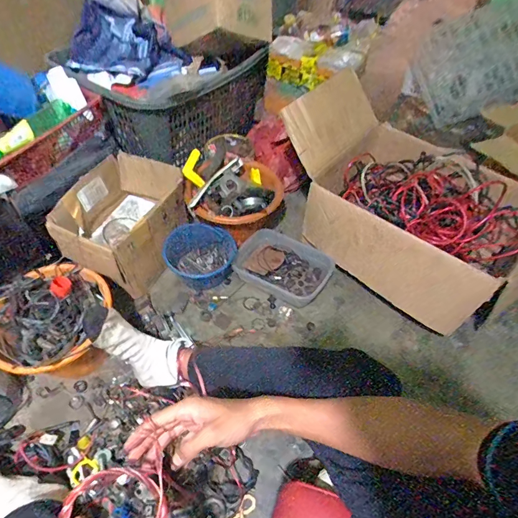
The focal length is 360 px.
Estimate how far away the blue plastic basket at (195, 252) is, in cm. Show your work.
Endpoints: (162, 252), (237, 252)
Physical span ≈ 20.8 cm
Span in pixels = 237 - 162 = 75 px
Distance = focal length · physical span / span in pixels = 360 · 20.8 / 75 = 99.8 cm
